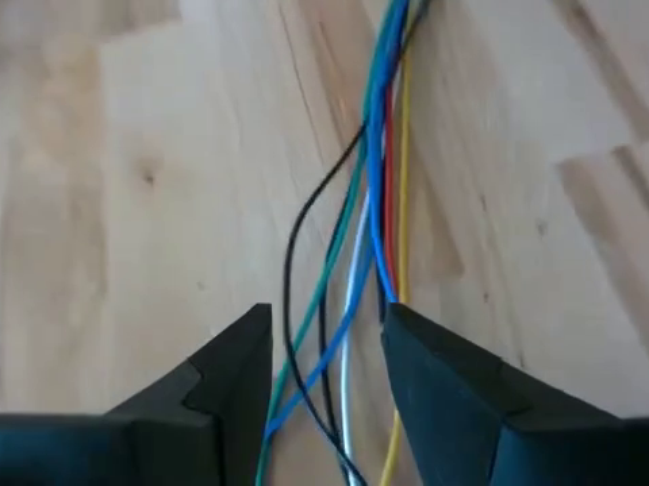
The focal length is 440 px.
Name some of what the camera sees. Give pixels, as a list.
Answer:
- wires (371, 203)

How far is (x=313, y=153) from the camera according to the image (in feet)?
0.59

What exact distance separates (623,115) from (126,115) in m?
0.21

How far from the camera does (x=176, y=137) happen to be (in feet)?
0.62

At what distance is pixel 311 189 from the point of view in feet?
0.57

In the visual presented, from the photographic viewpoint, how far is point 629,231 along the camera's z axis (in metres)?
0.16

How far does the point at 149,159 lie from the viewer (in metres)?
0.18

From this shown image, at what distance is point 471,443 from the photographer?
0.220ft

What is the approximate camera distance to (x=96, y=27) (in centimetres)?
21.9

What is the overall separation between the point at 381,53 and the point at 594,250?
0.381ft

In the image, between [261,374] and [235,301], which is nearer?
[261,374]

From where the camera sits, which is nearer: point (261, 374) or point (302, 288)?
point (261, 374)

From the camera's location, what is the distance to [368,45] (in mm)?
201

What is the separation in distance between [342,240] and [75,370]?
11.0cm

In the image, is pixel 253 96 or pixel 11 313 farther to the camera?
pixel 253 96

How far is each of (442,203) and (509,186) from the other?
2.5cm

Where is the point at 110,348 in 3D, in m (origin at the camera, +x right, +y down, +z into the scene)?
(-0.079, 0.039, 0.154)

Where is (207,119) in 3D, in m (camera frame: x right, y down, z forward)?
(-0.052, -0.055, 0.191)
